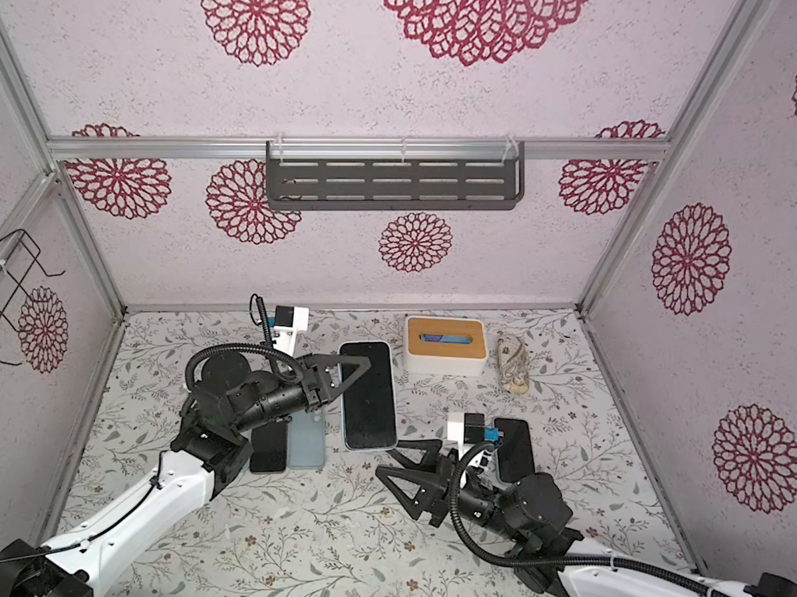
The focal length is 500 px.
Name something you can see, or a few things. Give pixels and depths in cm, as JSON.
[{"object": "map print glasses case", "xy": [511, 356], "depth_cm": 110.4}, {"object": "white tissue box wooden lid", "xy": [437, 346], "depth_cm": 112.4}]
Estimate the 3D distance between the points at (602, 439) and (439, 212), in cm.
58.2
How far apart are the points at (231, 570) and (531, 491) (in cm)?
52.7
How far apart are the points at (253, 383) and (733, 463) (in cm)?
83.3
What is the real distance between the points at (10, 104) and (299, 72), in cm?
50.1
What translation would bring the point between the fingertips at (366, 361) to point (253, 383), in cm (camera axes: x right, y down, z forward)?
-14.0, 2.5, -9.7
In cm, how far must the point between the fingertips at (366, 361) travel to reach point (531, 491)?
26.1
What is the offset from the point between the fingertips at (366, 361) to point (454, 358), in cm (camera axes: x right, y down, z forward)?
21.6, -0.2, 38.4
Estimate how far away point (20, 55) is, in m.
0.828
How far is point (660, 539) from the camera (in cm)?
88.1
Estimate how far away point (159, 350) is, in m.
1.152
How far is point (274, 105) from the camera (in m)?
0.896
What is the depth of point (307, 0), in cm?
77.0
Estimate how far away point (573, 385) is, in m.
1.096
